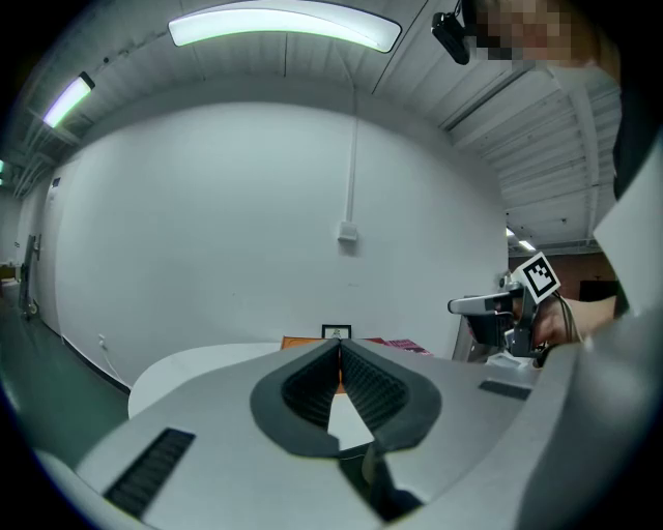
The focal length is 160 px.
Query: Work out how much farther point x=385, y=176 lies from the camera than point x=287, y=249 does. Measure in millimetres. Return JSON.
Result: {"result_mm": 129}
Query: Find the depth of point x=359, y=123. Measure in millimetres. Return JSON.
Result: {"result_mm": 830}
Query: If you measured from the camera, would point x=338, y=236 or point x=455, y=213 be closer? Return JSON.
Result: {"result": "point x=338, y=236"}
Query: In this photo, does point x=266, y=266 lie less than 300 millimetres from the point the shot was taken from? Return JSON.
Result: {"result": false}
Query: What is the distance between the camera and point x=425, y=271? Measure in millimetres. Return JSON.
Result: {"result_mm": 903}
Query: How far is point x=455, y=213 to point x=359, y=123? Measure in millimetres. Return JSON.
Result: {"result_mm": 951}
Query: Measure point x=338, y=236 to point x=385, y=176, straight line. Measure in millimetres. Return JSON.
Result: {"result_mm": 500}
